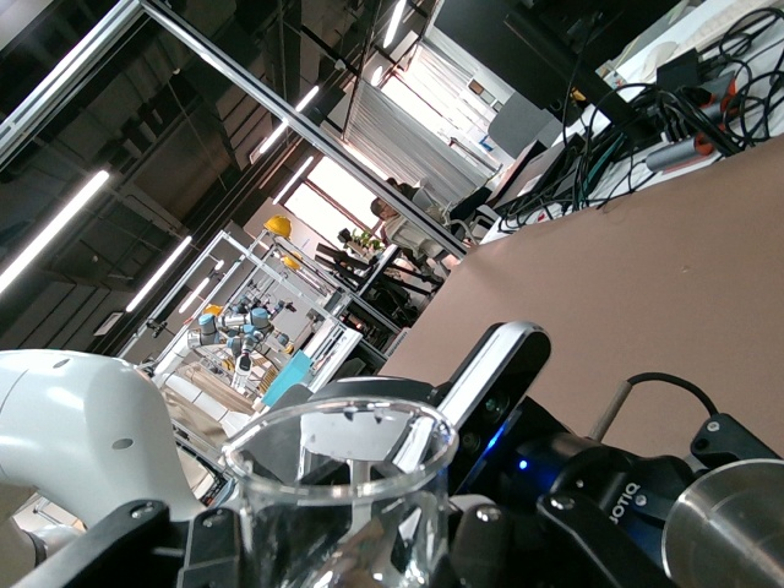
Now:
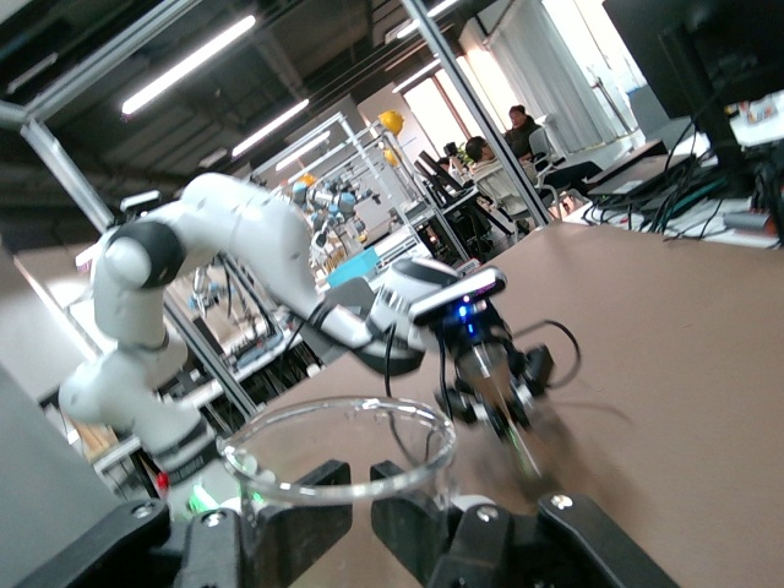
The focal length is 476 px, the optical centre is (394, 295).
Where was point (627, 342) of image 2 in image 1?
[625, 315]
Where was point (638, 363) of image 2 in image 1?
[655, 329]
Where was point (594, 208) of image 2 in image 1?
[506, 219]
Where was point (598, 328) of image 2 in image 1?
[580, 318]
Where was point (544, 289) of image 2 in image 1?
[495, 310]
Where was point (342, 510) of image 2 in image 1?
on the gripper
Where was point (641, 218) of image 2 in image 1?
[558, 206]
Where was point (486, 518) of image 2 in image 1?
on the gripper
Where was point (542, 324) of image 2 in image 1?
hidden
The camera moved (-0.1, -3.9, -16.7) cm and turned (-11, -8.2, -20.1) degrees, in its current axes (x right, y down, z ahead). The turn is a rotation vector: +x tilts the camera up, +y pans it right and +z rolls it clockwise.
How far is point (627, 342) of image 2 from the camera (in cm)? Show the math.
Match in image 1: (625, 315)
Lens distortion: small
Corrected for the turn = (625, 315) rotated by (11, 8.2, 20.1) degrees = (706, 320)
Parallax in x = 706 - 627 = 79 px
Pixels from centre = 706 - 394 = 312 px
Depth = (focal length × move right - pixels from centre × move ahead) / parallax = (476 × (-0.1) - 312 × (-16.7)) / 79 = (-47.6 - (-5210.4)) / 79 = 5162.8 / 79 = 65.4 cm
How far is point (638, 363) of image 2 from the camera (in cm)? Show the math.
Match in image 1: (655, 329)
Lens distortion: small
Corrected for the turn = (655, 329) rotated by (11, 8.2, 20.1) degrees = (731, 345)
Parallax in x = 731 - 638 = 93 px
Pixels from centre = 731 - 394 = 337 px
Depth = (focal length × move right - pixels from centre × move ahead) / parallax = (476 × (-0.1) - 337 × (-16.7)) / 93 = (-47.6 - (-5627.9)) / 93 = 5580.3 / 93 = 60.0 cm
